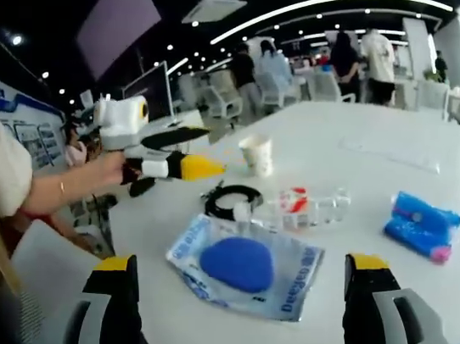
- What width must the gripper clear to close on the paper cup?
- About 2.3 inches
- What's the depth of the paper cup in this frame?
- About 14.1 inches
